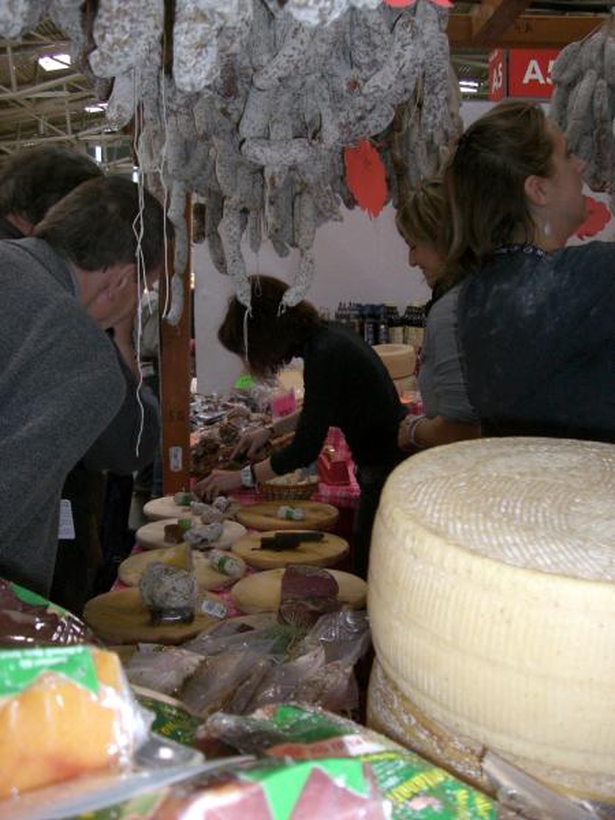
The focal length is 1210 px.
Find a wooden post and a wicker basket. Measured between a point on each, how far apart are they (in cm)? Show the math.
Wooden post: at (175, 383), depth ≈ 400.8 cm
Wicker basket: at (289, 489), depth ≈ 432.9 cm
Difference across the image ≈ 52.9 cm
Depth difference = 432.9 - 400.8 = 32.1 cm
Straight-line distance = √(difference across the image² + depth difference²) = √(52.9² + 32.1²) = 61.9 cm
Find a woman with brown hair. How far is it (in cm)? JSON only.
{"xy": [325, 397], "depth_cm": 409.6}
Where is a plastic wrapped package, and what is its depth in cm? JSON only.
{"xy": [217, 681], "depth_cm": 232.7}
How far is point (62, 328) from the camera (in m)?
2.69
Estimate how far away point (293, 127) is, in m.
2.73
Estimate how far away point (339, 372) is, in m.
4.06
